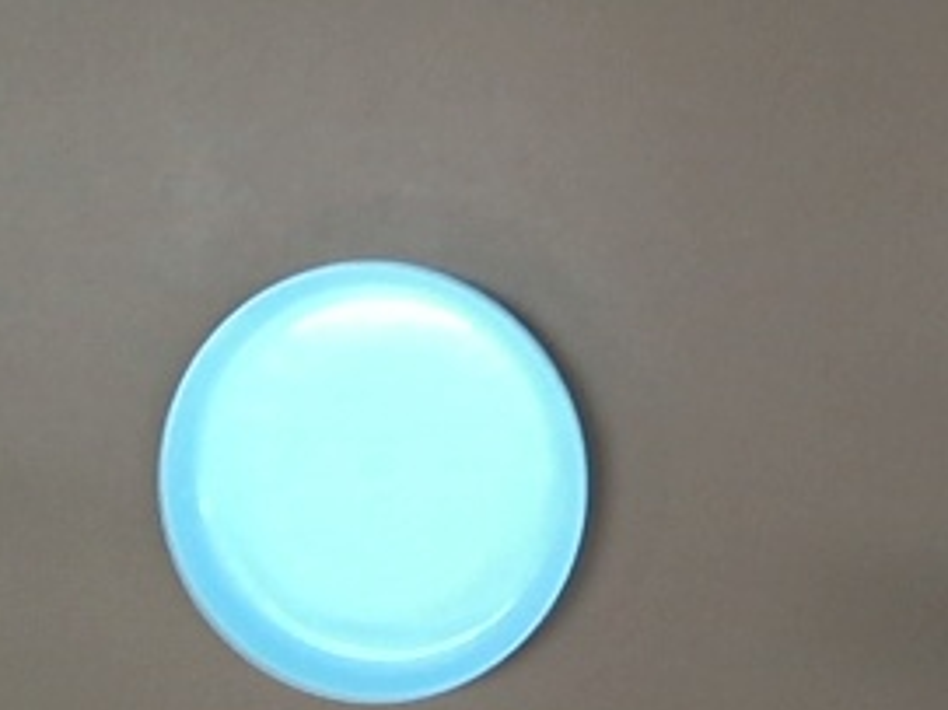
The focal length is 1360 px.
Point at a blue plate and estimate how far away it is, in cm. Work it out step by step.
Pixel: (379, 480)
Endpoints: (374, 264), (374, 704)
Span in the image = 704 − 264 = 440 px
Actual span ≈ 18.7 cm
Depth = focal length × actual span / span in the image = 1360 × 18.7 / 440 = 57.8 cm
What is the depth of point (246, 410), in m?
0.59
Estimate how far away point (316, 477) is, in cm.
58.6
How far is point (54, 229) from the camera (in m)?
0.61
